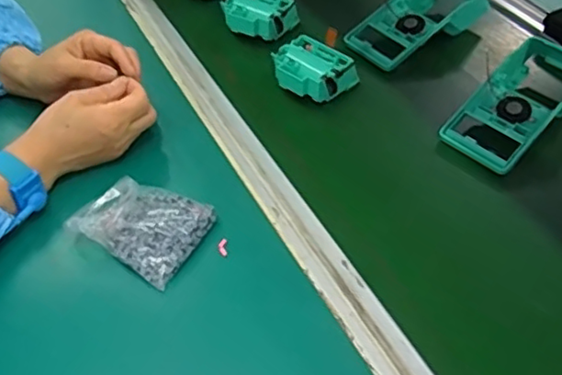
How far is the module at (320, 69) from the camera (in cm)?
66.7
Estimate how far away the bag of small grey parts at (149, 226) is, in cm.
51.8
